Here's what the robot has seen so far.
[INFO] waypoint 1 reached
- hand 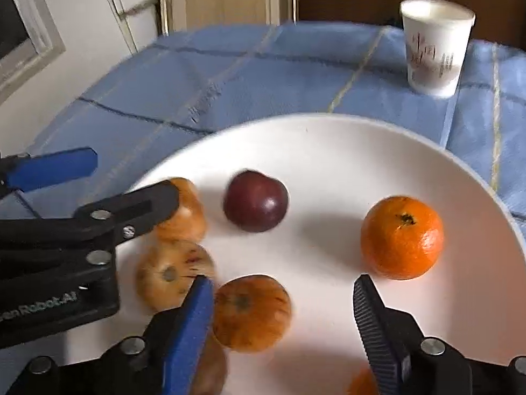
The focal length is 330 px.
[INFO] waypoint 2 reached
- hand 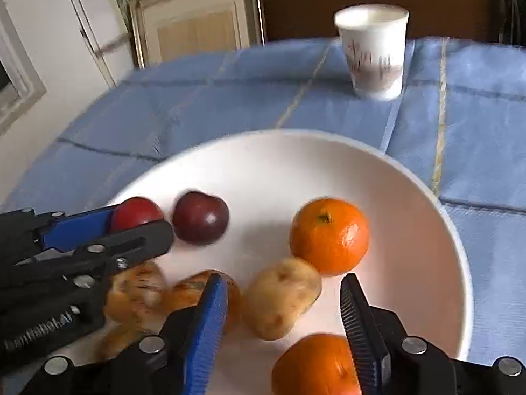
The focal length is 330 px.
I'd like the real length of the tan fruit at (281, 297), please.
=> I'd guess 44 millimetres.
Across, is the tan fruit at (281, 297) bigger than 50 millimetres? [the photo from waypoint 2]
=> no
